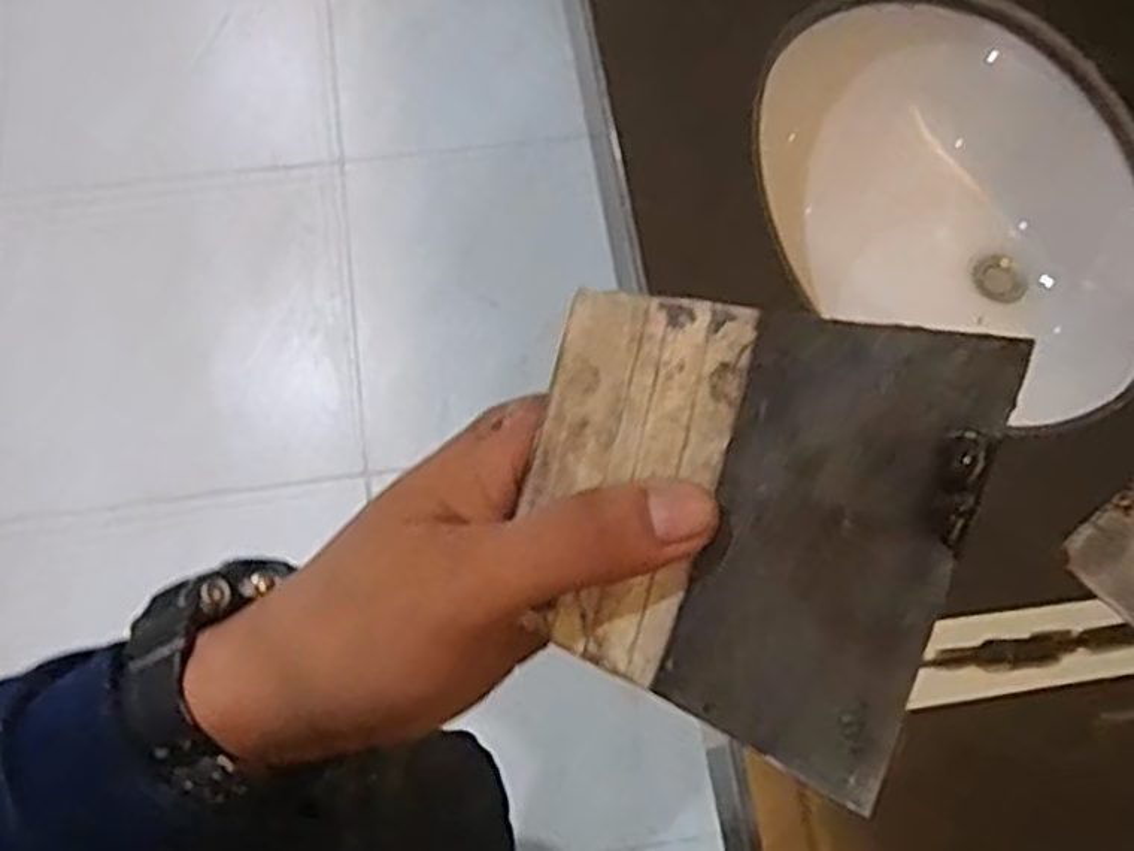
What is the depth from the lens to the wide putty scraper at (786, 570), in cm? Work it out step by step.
Edge pixels: (1027, 338), (858, 815)
Physical span parallel to the image plane ≈ 11.8 cm
Apparent span = √((1027 − 858)² + (815 − 338)²) = 506 px
Focal length ≈ 970 px
Depth = focal length × physical span / apparent span = 970 × 11.8 / 506 = 22.6 cm
